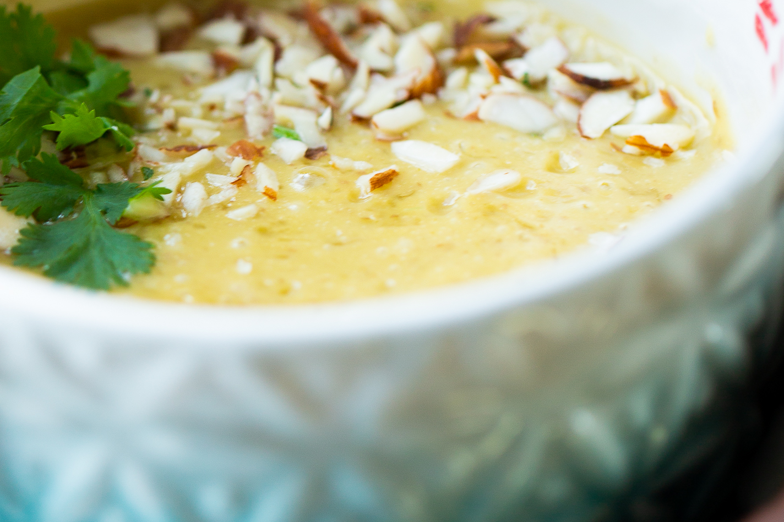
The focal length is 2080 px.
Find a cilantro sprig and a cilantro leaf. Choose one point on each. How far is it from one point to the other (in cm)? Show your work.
Cilantro sprig: at (69, 125), depth ≈ 27.7 cm
Cilantro leaf: at (86, 246), depth ≈ 25.7 cm
Difference across the image ≈ 1.5 cm
Depth difference = 27.7 - 25.7 = 2.0 cm
Straight-line distance = √(difference across the image² + depth difference²) = √(1.5² + 2.0²) = 2.5 cm
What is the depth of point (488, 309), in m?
0.20
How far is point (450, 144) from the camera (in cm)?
27.9
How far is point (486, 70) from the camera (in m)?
0.29
